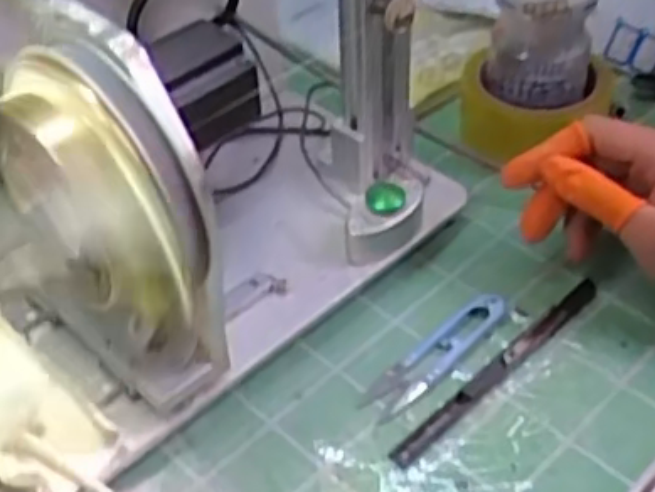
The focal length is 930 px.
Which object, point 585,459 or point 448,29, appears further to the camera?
point 448,29

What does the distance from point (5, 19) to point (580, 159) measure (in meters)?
0.308

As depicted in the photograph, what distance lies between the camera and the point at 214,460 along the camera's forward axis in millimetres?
468

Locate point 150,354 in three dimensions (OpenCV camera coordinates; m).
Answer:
(-0.089, 0.055, 0.468)

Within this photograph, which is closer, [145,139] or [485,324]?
[145,139]

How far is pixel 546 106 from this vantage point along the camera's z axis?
60.0cm

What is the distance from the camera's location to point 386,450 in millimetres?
470

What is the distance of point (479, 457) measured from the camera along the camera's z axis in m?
0.466

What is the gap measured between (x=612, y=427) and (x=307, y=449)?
0.155m

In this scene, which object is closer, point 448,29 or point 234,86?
point 234,86

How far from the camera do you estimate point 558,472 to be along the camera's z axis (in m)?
0.460

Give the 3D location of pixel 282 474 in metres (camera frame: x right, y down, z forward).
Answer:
(-0.022, 0.113, 0.462)

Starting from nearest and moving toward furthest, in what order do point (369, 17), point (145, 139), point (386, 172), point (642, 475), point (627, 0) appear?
1. point (145, 139)
2. point (642, 475)
3. point (369, 17)
4. point (386, 172)
5. point (627, 0)

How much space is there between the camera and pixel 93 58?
0.359 metres

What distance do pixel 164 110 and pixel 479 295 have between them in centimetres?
24.1

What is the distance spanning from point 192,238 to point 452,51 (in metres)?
0.382

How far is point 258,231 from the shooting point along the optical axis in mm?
561

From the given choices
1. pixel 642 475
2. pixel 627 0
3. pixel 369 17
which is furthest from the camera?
pixel 627 0

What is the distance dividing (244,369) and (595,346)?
191mm

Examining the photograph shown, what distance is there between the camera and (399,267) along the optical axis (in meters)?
0.558

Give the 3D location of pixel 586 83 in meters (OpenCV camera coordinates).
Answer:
(0.168, -0.105, 0.607)

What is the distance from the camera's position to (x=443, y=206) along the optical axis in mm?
572

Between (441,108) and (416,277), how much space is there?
6.64 inches
